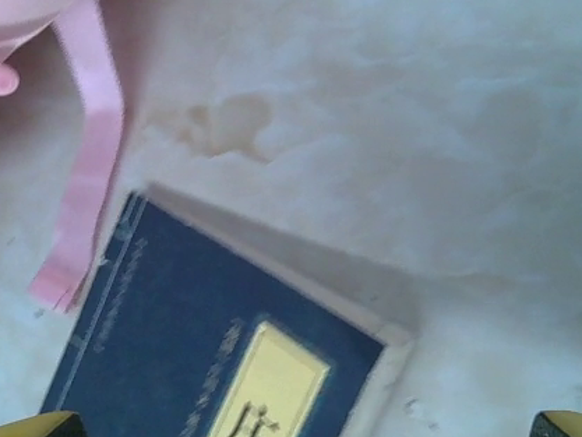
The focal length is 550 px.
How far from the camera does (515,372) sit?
165mm

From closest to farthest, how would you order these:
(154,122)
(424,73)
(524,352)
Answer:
(524,352), (424,73), (154,122)

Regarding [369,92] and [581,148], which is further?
[369,92]

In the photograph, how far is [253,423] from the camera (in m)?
0.175

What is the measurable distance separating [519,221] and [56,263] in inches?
7.86

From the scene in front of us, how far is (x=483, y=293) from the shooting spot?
0.172 m

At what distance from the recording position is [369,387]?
159 millimetres

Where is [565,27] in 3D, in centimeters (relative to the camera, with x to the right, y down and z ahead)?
(8.7, -6.1, 17.2)

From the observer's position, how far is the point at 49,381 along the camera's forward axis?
0.248 meters

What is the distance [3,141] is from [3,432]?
23.7 cm

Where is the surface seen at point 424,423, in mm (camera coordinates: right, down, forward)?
(43, 66, 174)

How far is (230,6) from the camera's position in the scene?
0.756ft

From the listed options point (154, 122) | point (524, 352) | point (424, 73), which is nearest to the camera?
point (524, 352)

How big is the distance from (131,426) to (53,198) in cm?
11.6

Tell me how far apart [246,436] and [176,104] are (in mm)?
138

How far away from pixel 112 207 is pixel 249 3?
0.344 feet

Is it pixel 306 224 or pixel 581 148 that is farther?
pixel 306 224

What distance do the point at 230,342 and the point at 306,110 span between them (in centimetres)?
9.0

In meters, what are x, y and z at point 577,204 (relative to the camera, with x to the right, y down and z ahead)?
(0.087, -0.004, 0.164)

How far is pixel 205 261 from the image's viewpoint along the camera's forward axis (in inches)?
7.80

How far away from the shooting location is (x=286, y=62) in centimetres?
21.5

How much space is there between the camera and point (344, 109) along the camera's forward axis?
202 mm
